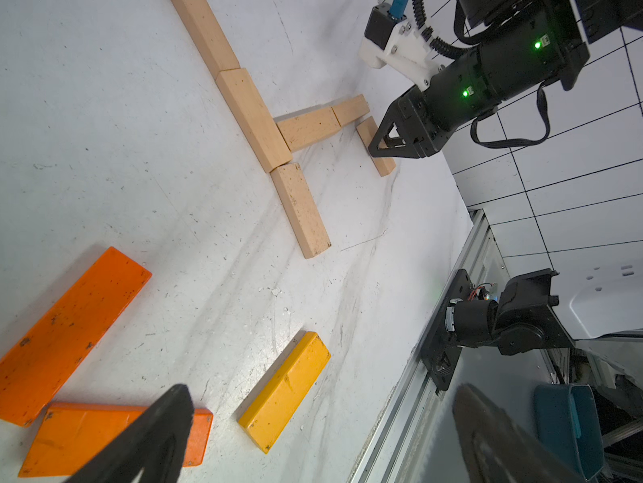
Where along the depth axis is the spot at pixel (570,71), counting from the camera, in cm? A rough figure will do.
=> Depth: 22 cm.
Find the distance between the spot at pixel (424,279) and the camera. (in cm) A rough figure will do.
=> 42 cm, roughly.
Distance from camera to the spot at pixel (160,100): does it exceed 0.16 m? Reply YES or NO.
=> YES
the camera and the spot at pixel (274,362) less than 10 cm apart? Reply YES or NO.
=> NO
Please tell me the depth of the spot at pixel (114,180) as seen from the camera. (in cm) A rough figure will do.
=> 18 cm or so.
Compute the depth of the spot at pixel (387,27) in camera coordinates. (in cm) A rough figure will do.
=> 28 cm.
